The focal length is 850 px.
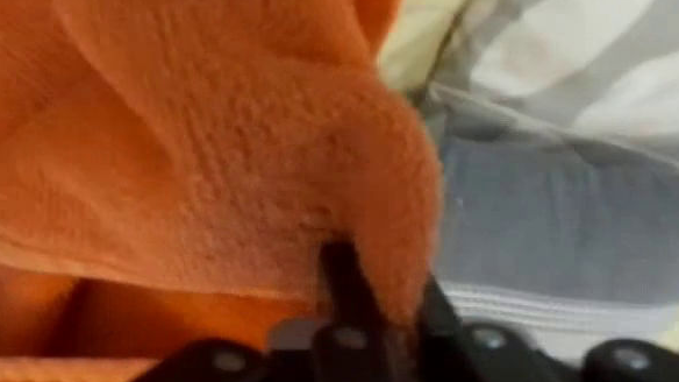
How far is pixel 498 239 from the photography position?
525 mm

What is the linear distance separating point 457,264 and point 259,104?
1.217 feet

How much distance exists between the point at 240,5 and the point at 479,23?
505 mm

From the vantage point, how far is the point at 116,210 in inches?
6.76

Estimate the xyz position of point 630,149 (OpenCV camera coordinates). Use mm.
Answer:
(213, -30, 680)

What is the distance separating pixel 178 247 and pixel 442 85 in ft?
1.657

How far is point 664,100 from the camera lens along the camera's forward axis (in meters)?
0.693

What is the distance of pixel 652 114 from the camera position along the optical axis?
0.690 metres

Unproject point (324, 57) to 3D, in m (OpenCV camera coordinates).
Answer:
(-0.003, -0.025, 0.163)

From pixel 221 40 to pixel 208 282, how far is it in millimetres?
48

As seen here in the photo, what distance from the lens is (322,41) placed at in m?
0.163

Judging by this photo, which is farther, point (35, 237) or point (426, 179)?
point (35, 237)

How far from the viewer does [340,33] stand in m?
0.164

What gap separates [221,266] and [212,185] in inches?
0.68

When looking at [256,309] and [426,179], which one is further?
[256,309]

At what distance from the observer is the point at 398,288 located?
0.156m

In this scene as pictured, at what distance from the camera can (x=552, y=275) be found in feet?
1.789

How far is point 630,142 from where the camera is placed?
68.3cm

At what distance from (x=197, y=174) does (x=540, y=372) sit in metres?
0.072

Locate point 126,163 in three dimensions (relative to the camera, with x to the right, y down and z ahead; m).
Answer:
(-0.044, -0.006, 0.171)
